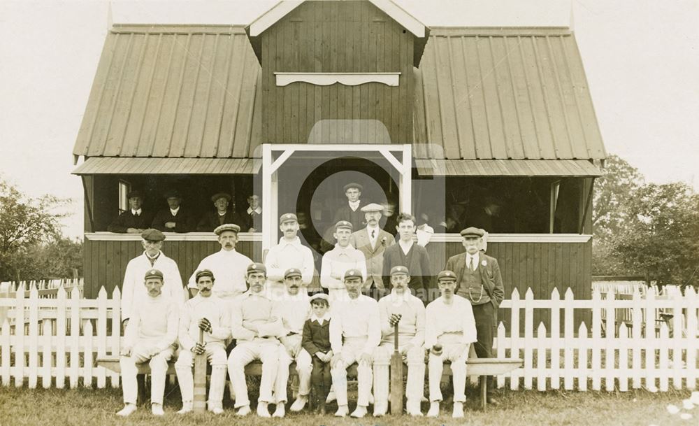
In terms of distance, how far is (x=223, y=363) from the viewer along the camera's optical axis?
25.0ft

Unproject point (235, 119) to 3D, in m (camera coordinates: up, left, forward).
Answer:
(1.98, 2.40, 14.10)

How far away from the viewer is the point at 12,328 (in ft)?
42.3

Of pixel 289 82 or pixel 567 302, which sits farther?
pixel 289 82

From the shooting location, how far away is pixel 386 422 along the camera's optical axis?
7.27 metres

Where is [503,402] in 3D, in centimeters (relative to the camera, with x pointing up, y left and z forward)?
(-240, -195, 846)

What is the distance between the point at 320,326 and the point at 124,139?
7690 millimetres

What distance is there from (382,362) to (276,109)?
19.4ft

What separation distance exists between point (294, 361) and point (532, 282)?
6.33 metres

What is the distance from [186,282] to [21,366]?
4.00 m

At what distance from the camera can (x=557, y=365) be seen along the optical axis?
9016 mm

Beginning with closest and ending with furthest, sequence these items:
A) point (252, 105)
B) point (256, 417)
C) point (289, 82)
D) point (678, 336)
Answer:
1. point (256, 417)
2. point (678, 336)
3. point (289, 82)
4. point (252, 105)

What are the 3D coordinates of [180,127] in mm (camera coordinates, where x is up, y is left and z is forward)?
(1779, 3522, 13922)

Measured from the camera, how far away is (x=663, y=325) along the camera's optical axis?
10883 mm

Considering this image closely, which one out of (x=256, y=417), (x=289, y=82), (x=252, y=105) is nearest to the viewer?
(x=256, y=417)

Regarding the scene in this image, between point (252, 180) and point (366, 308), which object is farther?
point (252, 180)

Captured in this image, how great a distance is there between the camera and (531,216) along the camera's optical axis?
14555 millimetres

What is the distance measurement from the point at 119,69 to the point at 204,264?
26.6 feet

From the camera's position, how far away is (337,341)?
304 inches

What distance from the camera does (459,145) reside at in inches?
536

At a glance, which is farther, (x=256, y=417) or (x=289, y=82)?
(x=289, y=82)

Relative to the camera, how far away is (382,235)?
958cm

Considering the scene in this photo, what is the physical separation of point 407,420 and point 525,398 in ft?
7.10
